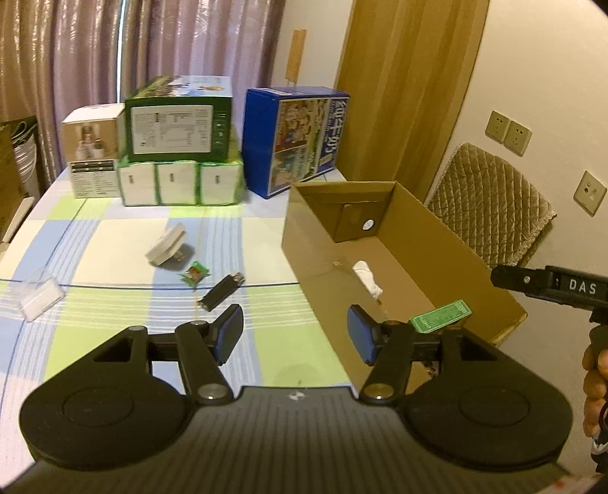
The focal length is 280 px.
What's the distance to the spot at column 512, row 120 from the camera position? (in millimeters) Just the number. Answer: 627
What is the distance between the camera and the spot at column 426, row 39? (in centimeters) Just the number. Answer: 62.7
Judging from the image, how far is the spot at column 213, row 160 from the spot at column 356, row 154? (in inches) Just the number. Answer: 19.2
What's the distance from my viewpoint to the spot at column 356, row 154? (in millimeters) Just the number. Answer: 838
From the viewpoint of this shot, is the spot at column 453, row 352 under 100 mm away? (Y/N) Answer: Y.
